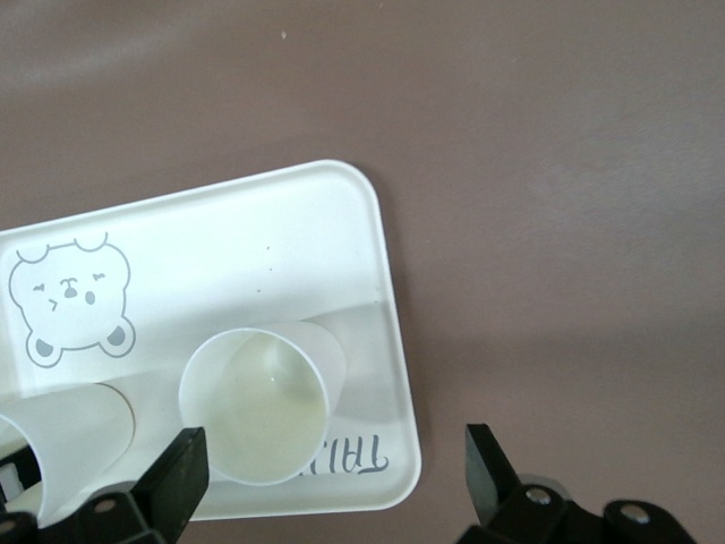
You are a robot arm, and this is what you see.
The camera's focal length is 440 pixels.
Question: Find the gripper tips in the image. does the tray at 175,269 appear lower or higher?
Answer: Higher.

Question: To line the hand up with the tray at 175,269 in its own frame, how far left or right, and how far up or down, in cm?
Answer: 11.9 left; 4.7 up

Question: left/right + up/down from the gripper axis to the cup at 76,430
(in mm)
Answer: 165 left; 48 down

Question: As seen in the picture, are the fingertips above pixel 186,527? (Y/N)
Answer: Y.

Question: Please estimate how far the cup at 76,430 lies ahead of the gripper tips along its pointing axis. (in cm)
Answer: 9.9

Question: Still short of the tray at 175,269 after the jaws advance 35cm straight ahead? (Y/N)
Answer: N.

